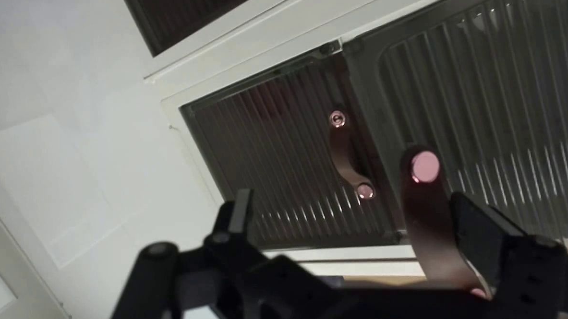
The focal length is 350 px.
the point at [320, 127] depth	34 cm
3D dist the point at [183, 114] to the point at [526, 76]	34 cm
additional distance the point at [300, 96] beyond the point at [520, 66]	7 cm
